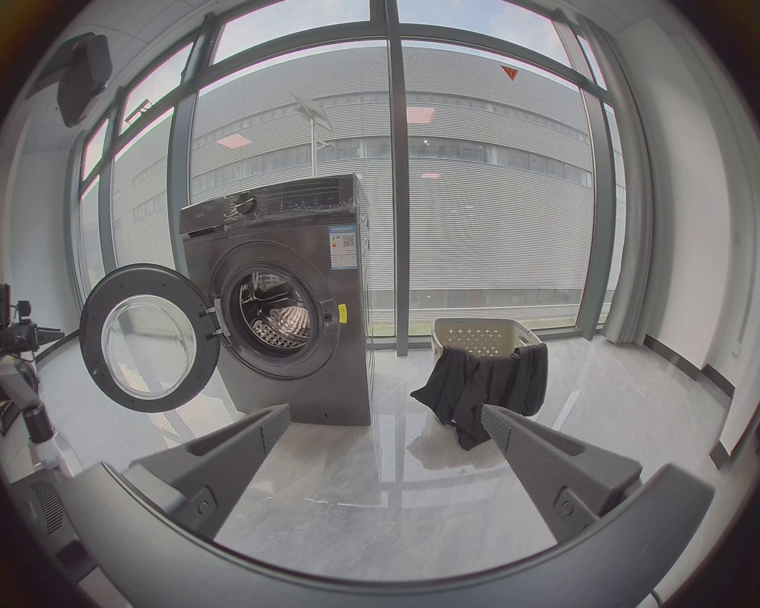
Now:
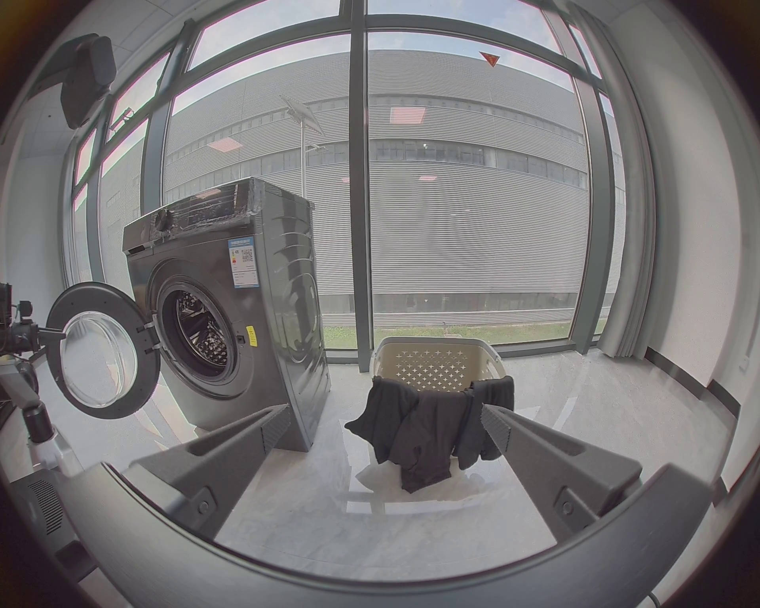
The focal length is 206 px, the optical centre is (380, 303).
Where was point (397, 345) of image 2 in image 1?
[445, 324]
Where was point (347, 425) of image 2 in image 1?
[412, 394]
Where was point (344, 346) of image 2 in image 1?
[379, 334]
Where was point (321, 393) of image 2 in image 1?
[372, 373]
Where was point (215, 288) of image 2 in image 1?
[305, 270]
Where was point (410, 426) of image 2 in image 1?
[472, 386]
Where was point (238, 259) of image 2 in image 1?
[339, 244]
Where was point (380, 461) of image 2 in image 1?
[442, 423]
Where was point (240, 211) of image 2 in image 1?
[345, 201]
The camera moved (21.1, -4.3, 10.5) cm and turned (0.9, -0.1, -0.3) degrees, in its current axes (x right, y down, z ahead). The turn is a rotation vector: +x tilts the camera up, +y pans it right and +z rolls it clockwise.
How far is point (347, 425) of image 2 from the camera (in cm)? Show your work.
Same point in image 1: (412, 394)
Lens distortion: too large to triangulate
Estimated depth ≈ 56.4 cm
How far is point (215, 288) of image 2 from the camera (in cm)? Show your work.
Same point in image 1: (305, 270)
Lens distortion: too large to triangulate
Estimated depth ≈ 42.2 cm
